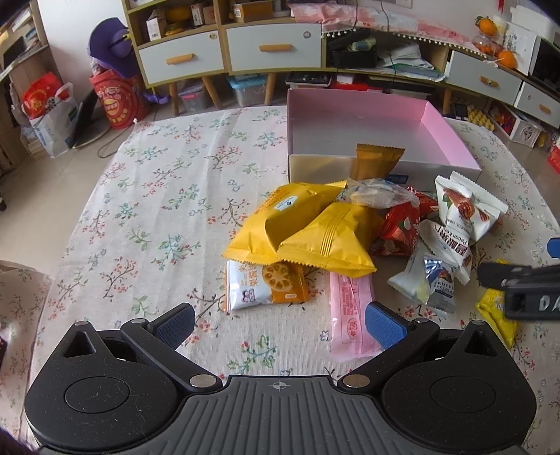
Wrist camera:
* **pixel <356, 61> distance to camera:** 838 mm
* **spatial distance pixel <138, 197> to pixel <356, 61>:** 979 mm
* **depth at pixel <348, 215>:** 206 mm
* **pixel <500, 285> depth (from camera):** 125 mm
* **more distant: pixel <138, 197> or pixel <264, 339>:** Pixel <138, 197>
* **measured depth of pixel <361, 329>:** 184 mm
